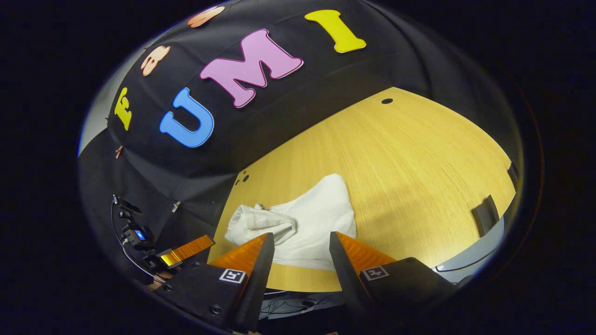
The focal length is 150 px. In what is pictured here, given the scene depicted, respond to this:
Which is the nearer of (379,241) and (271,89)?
(379,241)

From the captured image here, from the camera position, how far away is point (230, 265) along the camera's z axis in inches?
3.05

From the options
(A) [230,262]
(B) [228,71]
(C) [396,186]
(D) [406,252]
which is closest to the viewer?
(A) [230,262]

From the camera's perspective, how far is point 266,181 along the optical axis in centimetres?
66.9

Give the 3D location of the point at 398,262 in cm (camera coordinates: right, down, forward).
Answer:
(6.7, 7.0, 6.4)

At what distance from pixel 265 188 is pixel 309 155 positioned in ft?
0.82

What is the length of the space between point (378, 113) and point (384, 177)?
1.146ft

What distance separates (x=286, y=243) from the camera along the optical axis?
325 millimetres

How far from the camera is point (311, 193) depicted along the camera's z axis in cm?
37.3

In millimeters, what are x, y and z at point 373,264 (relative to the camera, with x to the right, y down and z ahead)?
(53, 76, 77)

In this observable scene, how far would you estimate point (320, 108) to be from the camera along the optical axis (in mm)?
669

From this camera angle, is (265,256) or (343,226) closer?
(265,256)

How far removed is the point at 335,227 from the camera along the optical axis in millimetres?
279

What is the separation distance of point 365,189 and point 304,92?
1.787 feet

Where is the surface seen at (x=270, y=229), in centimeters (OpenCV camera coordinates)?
(-6.2, 14.1, 29.3)

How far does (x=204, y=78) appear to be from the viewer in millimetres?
410

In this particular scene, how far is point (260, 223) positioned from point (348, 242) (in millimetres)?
213

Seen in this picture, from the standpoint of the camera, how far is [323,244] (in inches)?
10.76

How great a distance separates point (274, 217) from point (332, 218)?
0.402ft

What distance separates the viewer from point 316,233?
0.30 m

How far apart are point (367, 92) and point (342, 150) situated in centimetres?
45.1

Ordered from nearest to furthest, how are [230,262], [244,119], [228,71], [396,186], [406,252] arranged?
[230,262] < [406,252] < [396,186] < [228,71] < [244,119]

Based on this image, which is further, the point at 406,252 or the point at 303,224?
the point at 303,224
